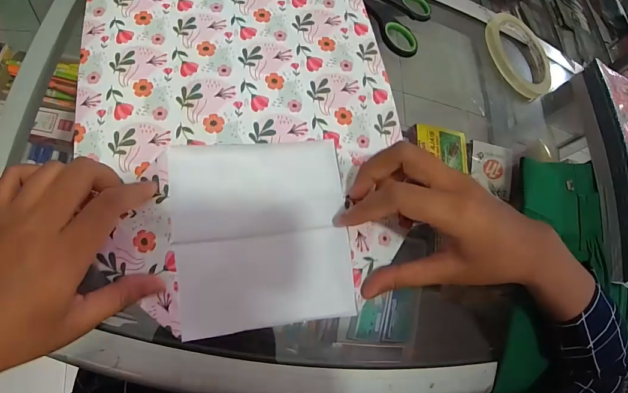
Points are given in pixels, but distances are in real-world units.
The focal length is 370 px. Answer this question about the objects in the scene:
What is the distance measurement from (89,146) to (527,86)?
40.3 cm

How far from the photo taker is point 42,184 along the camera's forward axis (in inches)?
5.54

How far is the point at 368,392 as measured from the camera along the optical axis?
21.9 centimetres

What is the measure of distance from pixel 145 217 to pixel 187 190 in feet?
0.099

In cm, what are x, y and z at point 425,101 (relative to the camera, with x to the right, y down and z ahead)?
(56.6, -44.4, 172.4)

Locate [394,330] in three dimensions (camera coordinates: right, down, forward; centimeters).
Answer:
(11.1, 17.3, 44.9)

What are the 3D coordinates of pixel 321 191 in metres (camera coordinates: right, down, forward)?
(0.005, -0.003, 0.236)

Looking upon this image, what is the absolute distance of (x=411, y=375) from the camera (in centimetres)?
23.1

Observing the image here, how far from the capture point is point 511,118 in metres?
1.633

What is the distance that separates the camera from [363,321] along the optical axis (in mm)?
440

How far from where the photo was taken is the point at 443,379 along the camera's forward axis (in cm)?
23.7

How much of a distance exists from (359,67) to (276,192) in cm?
11.7

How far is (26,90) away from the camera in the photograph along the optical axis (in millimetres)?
190

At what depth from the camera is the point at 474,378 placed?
0.245 metres

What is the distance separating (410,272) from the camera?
22.1 cm
